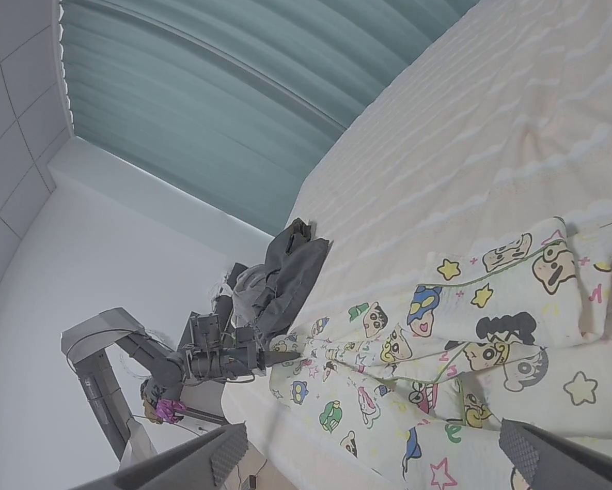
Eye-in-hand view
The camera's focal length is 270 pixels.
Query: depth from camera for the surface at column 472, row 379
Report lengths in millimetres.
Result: 170mm.
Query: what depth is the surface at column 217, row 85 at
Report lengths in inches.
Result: 68.1in.
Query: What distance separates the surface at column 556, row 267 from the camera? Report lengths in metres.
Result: 0.129m.
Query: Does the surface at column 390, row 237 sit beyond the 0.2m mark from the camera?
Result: Yep.
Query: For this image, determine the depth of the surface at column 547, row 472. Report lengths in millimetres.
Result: 38mm.
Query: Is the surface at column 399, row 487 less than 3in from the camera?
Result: Nope.
